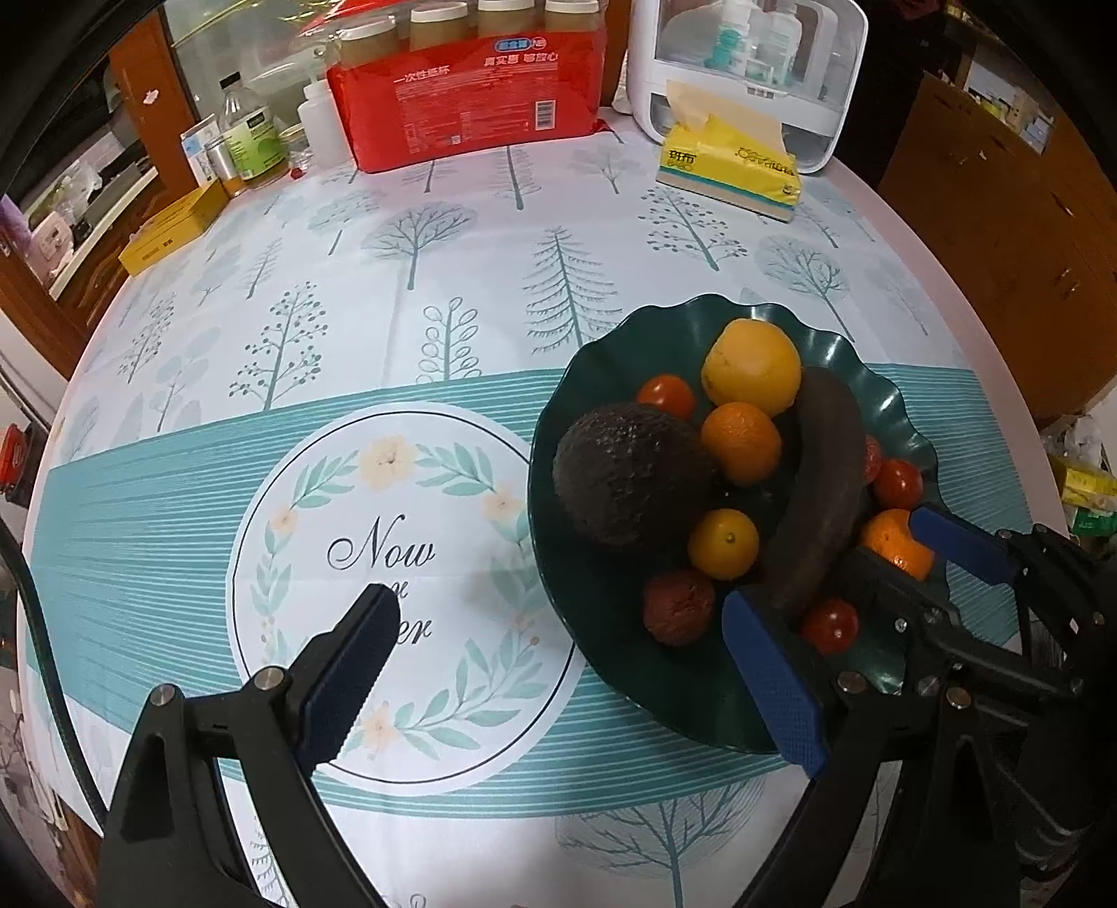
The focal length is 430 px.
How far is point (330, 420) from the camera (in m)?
0.229
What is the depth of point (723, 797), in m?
0.145
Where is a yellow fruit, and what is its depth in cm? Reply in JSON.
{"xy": [754, 364], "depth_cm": 18.5}
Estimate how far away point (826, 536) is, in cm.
15.2
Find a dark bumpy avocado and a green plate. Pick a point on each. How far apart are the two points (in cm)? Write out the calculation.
Dark bumpy avocado: at (634, 471), depth: about 15.2 cm
Green plate: at (692, 689), depth: about 15.5 cm
Gap in the image plane: about 9.4 cm
Depth gap = 15.5 - 15.2 = 0.3 cm
Total distance = sqrt(gap in the image plane^2 + depth gap^2) = sqrt(9.4^2 + 0.3^2) = 9.4 cm
